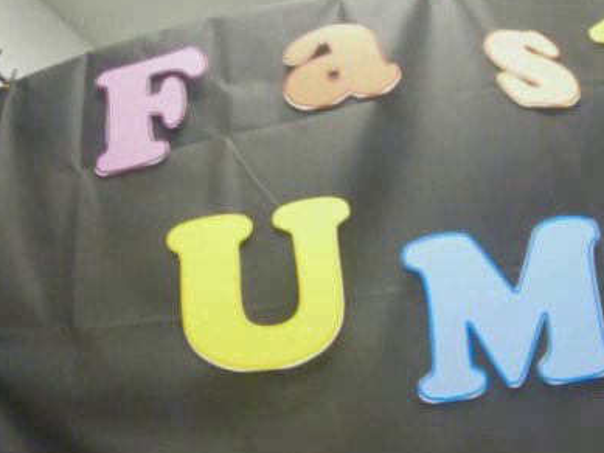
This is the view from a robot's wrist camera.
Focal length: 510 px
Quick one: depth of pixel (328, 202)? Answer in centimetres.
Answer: 93.9
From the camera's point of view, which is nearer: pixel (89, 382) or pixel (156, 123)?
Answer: pixel (89, 382)
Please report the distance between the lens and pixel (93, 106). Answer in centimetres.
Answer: 117.1
